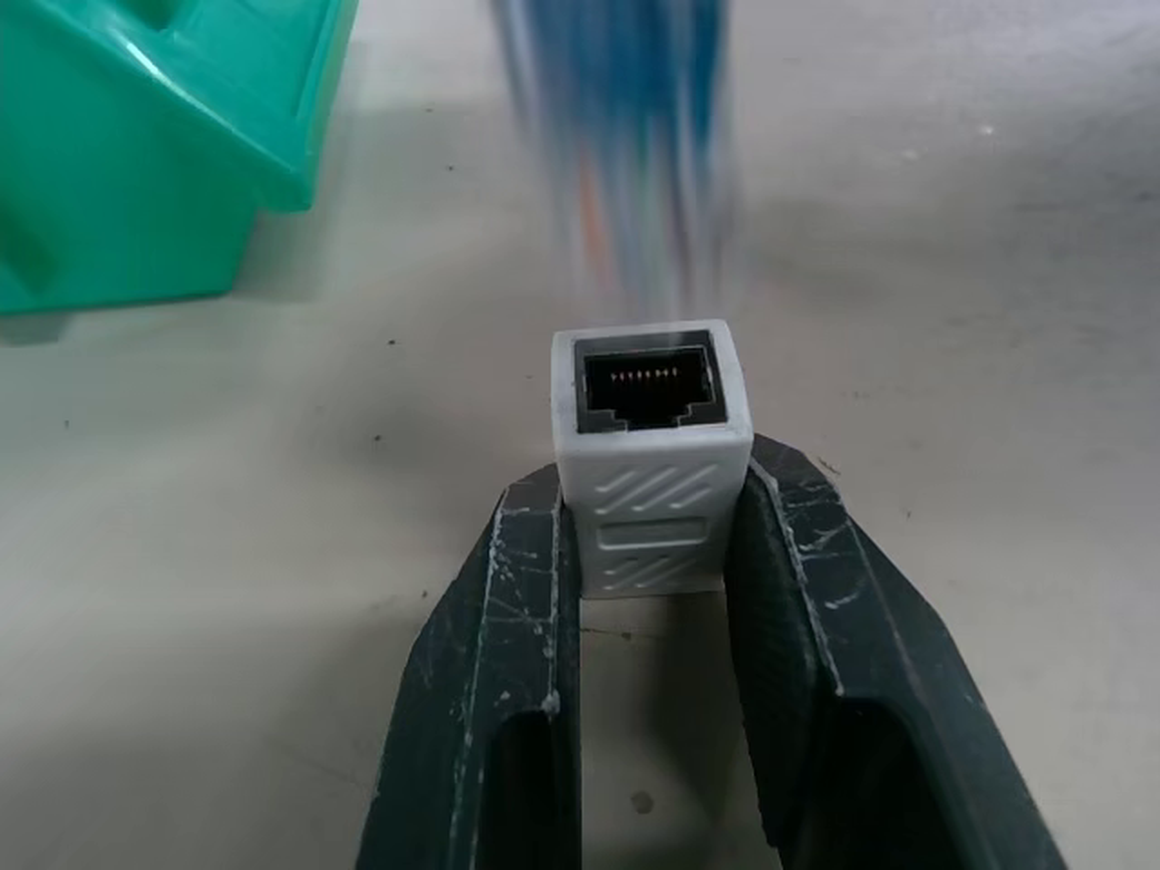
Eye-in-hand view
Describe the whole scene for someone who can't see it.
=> Two dark, scratched gripper fingers hold a small white block with a network-style socket facing up. A blurry blue and clear shape with thin coloured strands is just above it. Part of a glossy green object sits at the upper left, on a pale, slightly dirty surface.
Estimate the distance between the camera and the white coupler at column 649, row 454. I need it in millimetres. Just the number.
=> 77
Can I get the width of the white coupler at column 649, row 454? I need it in millimetres. Just the number.
=> 20
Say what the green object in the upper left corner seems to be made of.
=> It seems to be made of smooth, shiny plastic.
In the real world, how long is the white coupler at column 649, row 454? I need it in millimetres. Just the number.
=> 35
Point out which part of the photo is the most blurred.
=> The blue and clear object near the top centre is the most blurred.
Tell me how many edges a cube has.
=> Twelve edges
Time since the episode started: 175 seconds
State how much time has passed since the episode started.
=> 175 seconds have passed since the episode started.
